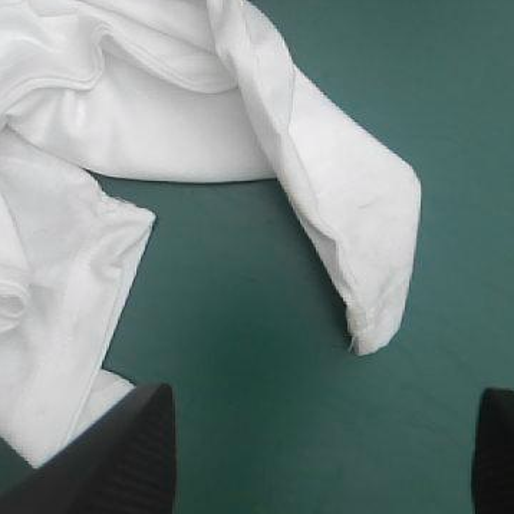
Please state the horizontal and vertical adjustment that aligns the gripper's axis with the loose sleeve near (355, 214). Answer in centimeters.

right 1.4, then down 2.3

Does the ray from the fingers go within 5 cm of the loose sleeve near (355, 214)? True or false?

True

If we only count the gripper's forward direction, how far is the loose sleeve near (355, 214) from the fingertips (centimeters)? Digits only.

19.7

